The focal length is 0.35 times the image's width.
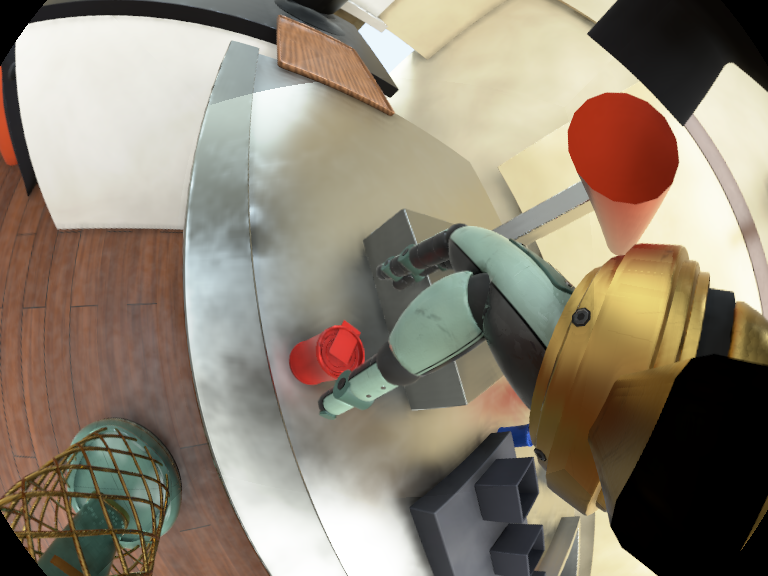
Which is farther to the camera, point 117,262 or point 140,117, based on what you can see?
point 117,262

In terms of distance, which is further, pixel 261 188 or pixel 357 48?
pixel 357 48

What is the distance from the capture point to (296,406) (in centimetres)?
15.9

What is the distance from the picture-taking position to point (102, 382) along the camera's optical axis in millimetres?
501

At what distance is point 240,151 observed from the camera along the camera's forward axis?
7.39 inches

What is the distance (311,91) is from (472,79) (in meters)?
1.178

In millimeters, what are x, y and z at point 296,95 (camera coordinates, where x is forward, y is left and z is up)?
(286, 120, 264)

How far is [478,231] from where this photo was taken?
98 mm

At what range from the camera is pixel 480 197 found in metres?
0.618

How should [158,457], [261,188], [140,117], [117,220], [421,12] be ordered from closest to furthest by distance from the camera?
[261,188] → [140,117] → [158,457] → [117,220] → [421,12]

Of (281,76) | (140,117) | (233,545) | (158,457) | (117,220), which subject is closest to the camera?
(281,76)

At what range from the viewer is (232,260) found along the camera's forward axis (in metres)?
0.157

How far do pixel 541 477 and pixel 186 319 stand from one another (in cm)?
57.5

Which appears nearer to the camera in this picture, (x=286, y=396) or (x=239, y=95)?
(x=286, y=396)

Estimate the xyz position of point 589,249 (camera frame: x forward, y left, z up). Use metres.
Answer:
(0.706, -0.690, 0.129)

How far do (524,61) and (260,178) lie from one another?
53.81 inches

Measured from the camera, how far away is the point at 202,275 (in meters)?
0.139

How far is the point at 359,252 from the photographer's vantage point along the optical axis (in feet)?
0.834

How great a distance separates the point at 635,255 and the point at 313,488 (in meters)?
0.199

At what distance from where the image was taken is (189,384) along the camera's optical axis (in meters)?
0.739

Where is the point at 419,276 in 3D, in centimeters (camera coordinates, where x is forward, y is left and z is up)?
(18.1, -2.4, 0.8)

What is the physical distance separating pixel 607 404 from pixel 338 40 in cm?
86.7

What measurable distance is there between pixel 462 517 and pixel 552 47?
5.149 feet
